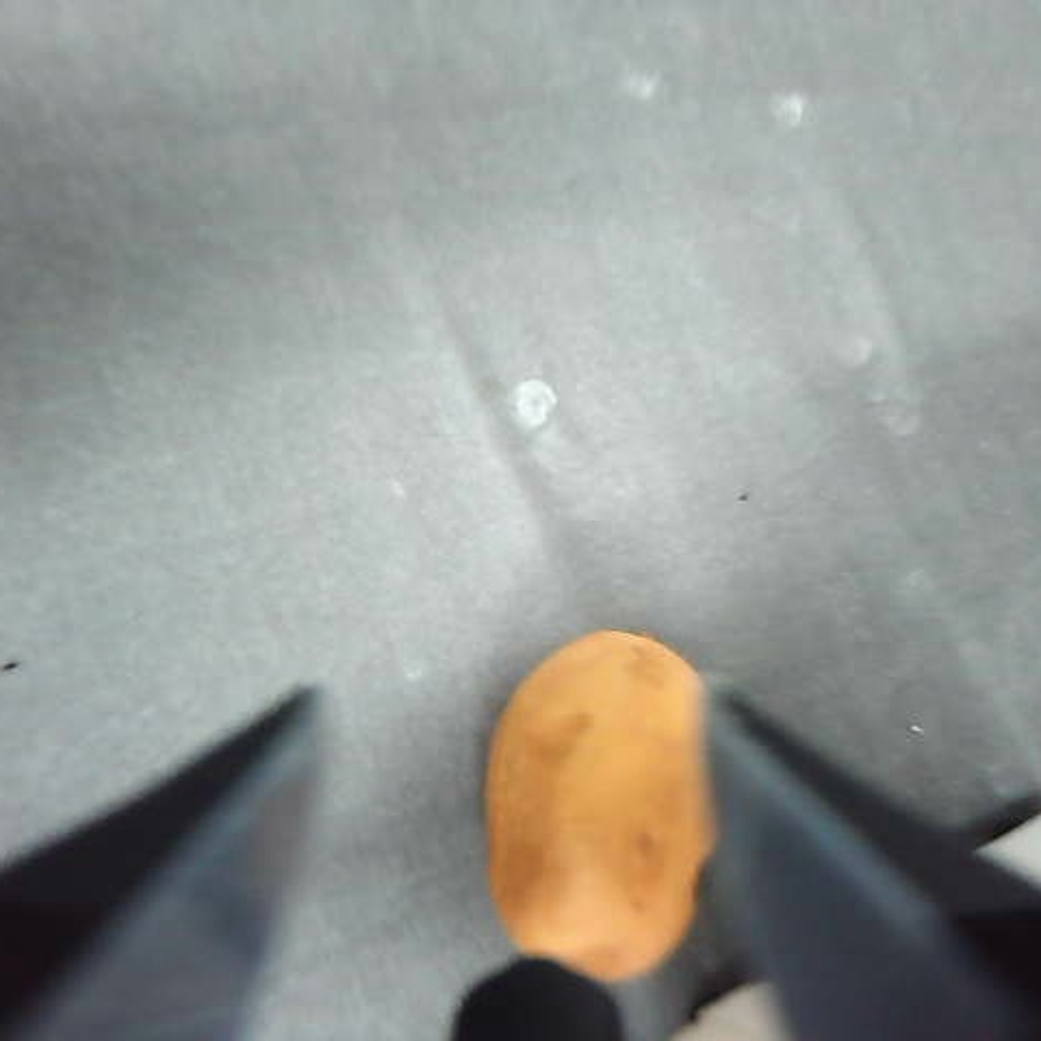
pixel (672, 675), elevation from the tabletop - 44 mm
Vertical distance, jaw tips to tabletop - 157 mm
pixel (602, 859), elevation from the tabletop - 49 mm
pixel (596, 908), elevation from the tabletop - 46 mm
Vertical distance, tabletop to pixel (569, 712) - 39 mm
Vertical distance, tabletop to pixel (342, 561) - 0 mm
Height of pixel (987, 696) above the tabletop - 0 mm
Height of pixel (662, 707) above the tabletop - 50 mm
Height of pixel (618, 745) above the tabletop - 50 mm
